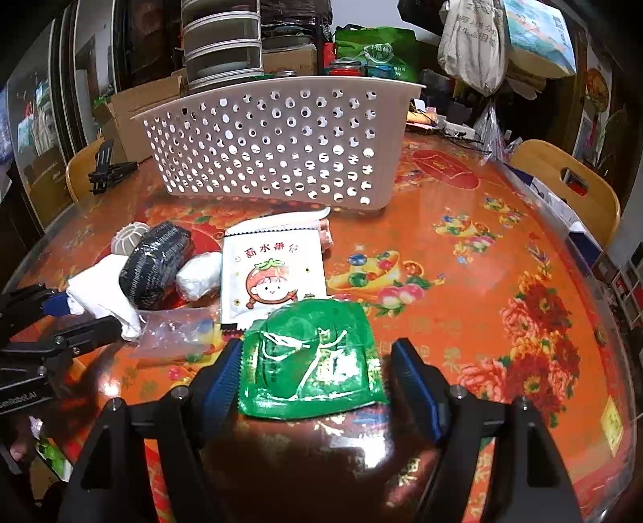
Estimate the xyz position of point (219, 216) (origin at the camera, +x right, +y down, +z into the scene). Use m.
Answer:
(-0.102, -0.061, 0.233)

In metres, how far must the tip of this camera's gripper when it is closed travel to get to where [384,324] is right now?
0.04

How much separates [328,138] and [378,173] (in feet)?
0.16

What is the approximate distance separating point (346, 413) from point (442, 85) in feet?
4.22

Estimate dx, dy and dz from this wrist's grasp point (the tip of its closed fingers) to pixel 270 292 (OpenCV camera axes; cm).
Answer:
(-2.9, -2.7, 1.4)

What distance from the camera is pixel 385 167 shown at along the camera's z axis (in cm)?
17.9

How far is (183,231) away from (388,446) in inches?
7.52

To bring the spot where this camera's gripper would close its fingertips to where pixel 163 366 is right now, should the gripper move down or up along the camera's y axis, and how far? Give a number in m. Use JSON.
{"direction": "down", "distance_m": 0.019}

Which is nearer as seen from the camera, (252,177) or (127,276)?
(127,276)

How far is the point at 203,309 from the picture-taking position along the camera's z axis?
137 mm

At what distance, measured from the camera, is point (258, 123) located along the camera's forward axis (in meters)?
0.16

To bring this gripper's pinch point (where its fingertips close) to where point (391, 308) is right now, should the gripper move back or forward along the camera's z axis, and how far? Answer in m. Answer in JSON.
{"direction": "forward", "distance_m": 0.023}

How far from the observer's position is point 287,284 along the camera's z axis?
145 mm

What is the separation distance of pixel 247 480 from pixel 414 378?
0.297ft

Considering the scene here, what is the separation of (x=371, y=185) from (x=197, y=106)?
167mm

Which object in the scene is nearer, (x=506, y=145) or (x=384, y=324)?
(x=384, y=324)

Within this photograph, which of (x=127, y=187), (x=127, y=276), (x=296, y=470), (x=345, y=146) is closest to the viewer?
(x=296, y=470)

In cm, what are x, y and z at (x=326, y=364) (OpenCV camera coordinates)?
(0.3, 4.0, 10.6)

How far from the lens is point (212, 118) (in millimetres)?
164

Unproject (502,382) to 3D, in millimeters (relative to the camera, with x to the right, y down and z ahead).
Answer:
(112, 64, 109)

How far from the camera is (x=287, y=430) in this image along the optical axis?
103mm

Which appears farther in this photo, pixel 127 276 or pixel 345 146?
pixel 345 146

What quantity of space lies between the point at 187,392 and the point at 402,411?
3.91 inches

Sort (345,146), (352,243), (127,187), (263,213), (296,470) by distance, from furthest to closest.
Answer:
(127,187) → (263,213) → (352,243) → (345,146) → (296,470)

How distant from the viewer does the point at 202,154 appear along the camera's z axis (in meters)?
0.20

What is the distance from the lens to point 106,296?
0.12 meters

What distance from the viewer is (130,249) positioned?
0.16m
